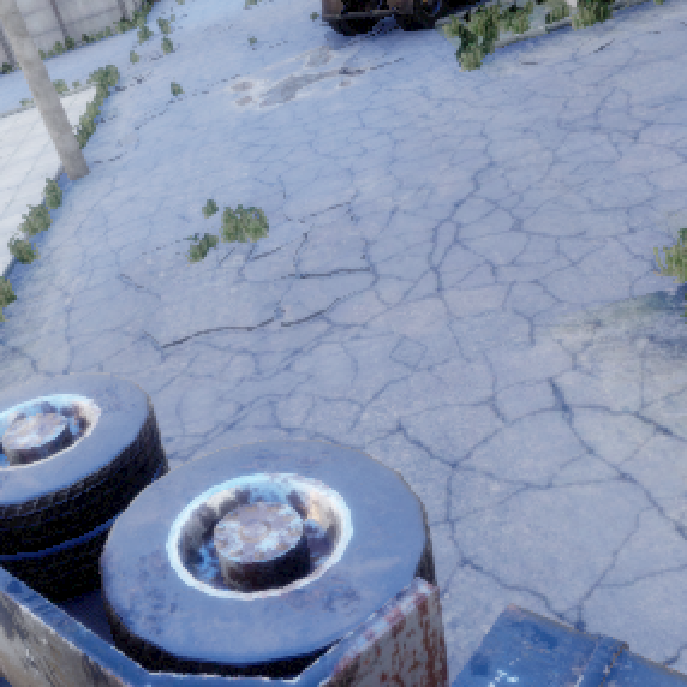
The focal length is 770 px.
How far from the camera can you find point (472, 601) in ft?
19.0

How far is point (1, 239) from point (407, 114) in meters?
8.06

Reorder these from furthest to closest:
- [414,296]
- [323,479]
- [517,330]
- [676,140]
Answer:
1. [676,140]
2. [414,296]
3. [517,330]
4. [323,479]

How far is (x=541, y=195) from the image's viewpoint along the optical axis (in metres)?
10.4

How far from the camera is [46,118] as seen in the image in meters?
15.1

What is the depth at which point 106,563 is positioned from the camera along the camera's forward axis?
2913 mm

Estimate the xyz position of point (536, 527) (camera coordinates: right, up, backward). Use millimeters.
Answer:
(1364, -1349, -6220)

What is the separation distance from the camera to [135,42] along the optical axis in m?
27.3

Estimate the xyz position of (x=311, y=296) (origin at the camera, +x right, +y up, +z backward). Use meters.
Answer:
(-0.46, 0.59, -9.56)

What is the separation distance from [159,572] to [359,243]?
7.94 meters

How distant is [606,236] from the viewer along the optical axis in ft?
30.4

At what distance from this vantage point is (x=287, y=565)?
115 inches

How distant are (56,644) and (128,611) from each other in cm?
27

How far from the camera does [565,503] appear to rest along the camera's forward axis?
6.35 meters

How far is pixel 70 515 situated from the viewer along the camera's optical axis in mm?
3450

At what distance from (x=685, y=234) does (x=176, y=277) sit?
6.30 metres

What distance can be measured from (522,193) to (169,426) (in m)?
5.57

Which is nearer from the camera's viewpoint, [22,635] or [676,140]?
[22,635]

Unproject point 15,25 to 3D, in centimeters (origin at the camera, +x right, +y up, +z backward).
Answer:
(-650, 635, -1402)

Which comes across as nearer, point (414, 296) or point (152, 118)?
point (414, 296)

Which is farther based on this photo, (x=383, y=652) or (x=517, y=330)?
(x=517, y=330)

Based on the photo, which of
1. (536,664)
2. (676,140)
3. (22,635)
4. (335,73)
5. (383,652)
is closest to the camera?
(536,664)

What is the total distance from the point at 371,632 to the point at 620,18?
50.2 ft
